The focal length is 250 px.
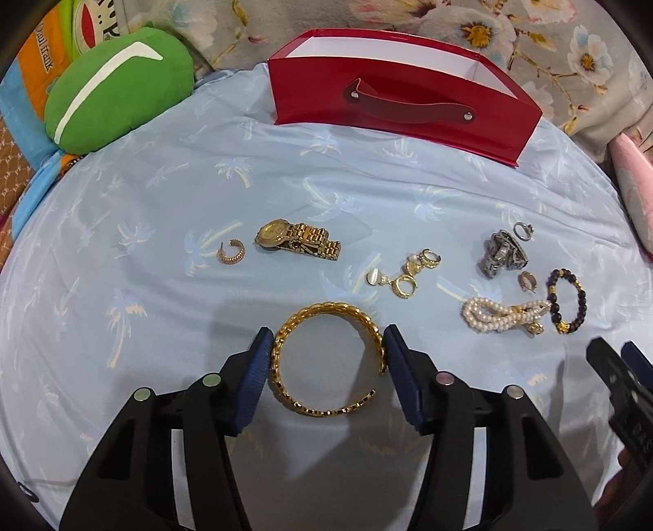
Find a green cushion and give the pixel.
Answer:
(118, 89)

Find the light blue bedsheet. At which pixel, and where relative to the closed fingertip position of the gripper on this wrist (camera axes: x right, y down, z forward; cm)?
(164, 286), offset (-10.6, -2.0, 1.0)

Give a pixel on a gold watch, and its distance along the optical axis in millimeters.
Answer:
[298, 240], 151 millimeters

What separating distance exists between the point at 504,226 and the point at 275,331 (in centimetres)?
20.5

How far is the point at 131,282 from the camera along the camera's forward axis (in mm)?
140

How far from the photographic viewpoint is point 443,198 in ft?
0.62

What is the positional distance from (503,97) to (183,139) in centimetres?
38.8

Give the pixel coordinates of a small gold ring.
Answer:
[526,281]

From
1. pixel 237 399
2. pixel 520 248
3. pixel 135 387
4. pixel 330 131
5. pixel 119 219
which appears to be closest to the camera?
pixel 237 399

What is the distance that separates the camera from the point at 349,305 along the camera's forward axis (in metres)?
0.14

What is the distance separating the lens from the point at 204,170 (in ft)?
0.70

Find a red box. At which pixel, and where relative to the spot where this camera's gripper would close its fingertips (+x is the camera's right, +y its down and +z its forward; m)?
[400,110], offset (0.072, -0.184, 0.073)

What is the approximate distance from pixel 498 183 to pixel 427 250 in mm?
156

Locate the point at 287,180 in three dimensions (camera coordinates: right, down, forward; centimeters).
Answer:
(-3.2, -7.0, 20.0)

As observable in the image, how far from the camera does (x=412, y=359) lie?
0.282ft

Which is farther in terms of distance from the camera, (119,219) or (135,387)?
(119,219)

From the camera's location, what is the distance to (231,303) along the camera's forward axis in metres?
0.14

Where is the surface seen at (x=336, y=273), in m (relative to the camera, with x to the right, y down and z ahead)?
(0.006, 0.005, 0.151)

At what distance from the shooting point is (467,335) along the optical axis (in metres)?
0.13

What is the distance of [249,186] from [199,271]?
87 millimetres

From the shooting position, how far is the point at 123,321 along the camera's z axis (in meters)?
0.12

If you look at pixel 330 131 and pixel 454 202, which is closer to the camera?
pixel 454 202

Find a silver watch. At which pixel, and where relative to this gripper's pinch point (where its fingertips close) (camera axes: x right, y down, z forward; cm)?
[503,253], offset (12.1, -4.3, 1.1)
